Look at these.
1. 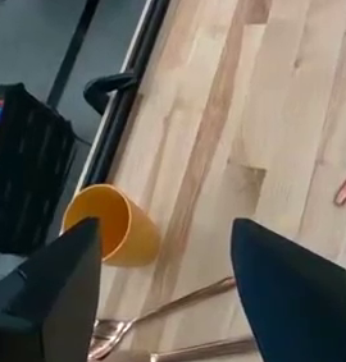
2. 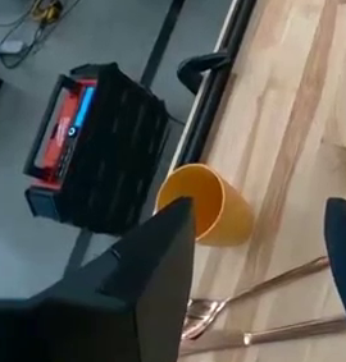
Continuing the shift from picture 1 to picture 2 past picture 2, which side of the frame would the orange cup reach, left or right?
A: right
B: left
A: right
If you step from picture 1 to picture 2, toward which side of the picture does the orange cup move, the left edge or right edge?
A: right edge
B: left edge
A: right edge
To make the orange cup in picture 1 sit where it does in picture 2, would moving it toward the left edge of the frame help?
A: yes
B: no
B: no
